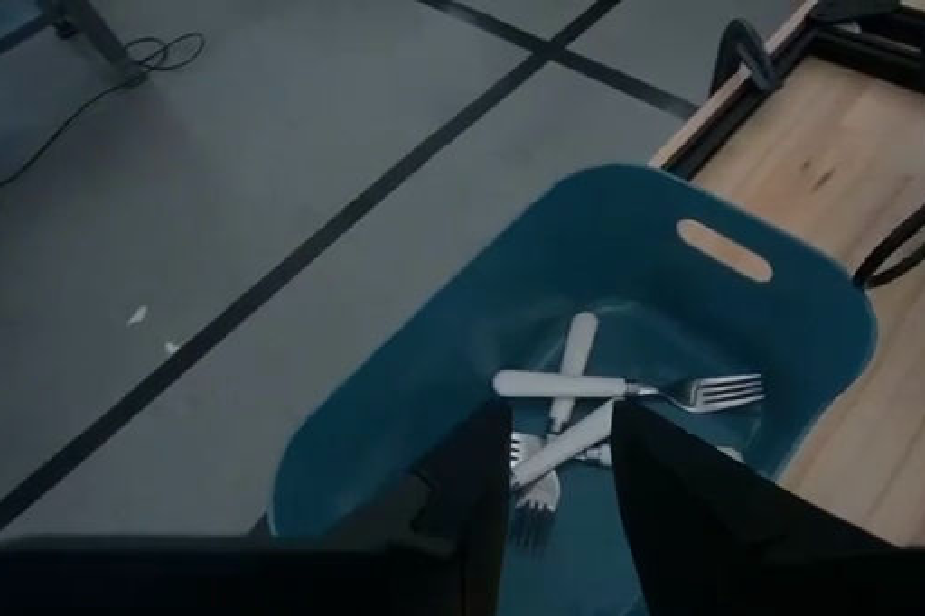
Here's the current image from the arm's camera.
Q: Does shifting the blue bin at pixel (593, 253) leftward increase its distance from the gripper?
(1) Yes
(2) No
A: 2
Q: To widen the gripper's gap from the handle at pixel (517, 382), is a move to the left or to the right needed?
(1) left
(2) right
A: 2
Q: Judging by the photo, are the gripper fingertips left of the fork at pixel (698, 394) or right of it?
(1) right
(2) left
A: 2
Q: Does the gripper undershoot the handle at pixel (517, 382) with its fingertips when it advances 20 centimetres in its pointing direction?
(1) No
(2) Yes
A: 2
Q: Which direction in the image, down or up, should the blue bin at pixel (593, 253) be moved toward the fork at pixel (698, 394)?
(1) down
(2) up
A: 1
